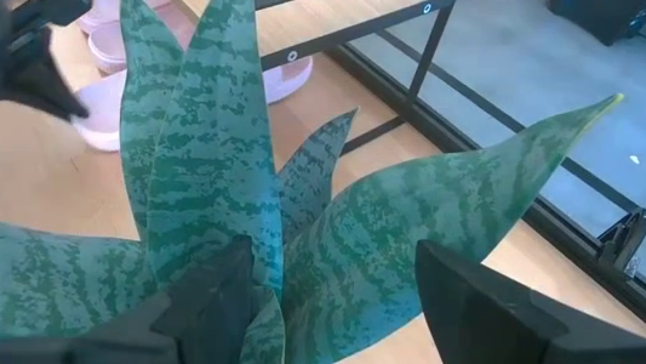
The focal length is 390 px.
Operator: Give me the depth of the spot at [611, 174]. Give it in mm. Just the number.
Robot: 1693
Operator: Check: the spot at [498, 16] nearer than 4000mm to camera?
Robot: yes
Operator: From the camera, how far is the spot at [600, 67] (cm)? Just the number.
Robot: 219.9
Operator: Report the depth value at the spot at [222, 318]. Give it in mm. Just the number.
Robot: 75
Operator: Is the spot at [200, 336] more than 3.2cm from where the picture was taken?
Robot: yes
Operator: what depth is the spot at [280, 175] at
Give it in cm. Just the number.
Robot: 16.9
